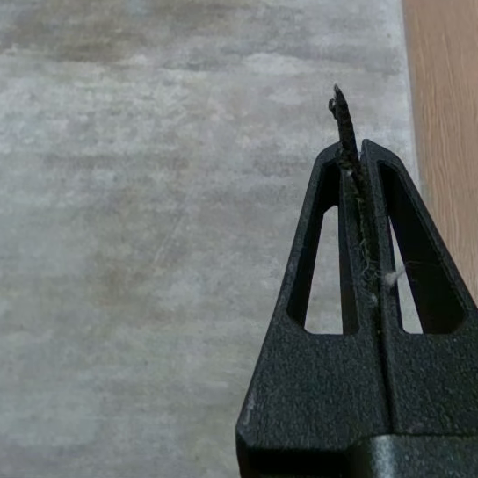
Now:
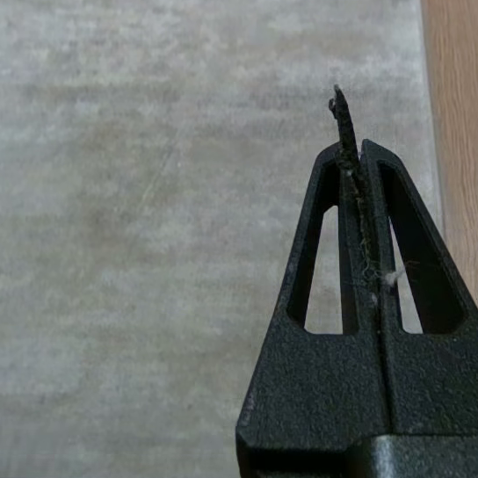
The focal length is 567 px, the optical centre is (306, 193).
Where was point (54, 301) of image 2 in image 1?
[72, 357]
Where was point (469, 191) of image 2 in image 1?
[455, 252]
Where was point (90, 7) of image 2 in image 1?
[107, 80]
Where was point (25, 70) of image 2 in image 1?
[47, 139]
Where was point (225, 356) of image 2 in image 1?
[230, 409]
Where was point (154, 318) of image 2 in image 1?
[164, 373]
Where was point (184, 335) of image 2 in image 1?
[192, 389]
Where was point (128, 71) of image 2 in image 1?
[141, 140]
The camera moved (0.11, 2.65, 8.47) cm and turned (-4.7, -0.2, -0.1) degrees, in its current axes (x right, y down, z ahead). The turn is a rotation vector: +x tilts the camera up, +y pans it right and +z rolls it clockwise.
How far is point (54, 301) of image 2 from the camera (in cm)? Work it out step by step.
Match in image 1: (72, 357)
Lens distortion: small
With the camera's turn undone = (72, 357) rotated by (4.7, 0.2, 0.1) degrees = (79, 307)
Parallax in x = 79 - 54 = 25 px
Pixels from centre = 79 - 306 = -227 px
Depth = (focal length × move right - pixels from centre × move ahead) / parallax = (567 × 0.11 - (-227) × 8.47) / 25 = (62.37 - (-1922.69)) / 25 = 1985.06 / 25 = 79.4 cm
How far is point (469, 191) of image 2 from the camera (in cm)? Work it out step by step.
Match in image 1: (455, 252)
Lens distortion: small
With the camera's turn undone = (455, 252) rotated by (4.7, 0.2, 0.1) degrees = (456, 206)
Parallax in y = 206 - 191 = 15 px
Pixels from centre = 206 - 193 = 13 px
Depth = (focal length × move down - pixels from centre × move ahead) / parallax = (567 × 2.65 - 13 × 8.47) / 15 = (1502.55 - 110.11) / 15 = 1392.44 / 15 = 92.8 cm
